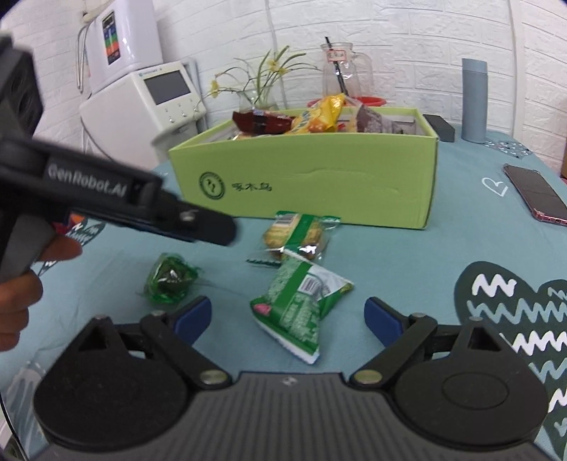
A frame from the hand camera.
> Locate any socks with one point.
can't see any socks
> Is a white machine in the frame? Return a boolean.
true
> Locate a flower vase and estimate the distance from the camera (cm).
(259,96), 60.3 cm
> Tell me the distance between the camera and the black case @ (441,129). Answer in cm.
44.2
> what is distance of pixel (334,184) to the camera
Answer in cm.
23.6
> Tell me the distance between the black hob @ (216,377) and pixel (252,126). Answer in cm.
not in this picture
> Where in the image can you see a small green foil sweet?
(170,280)
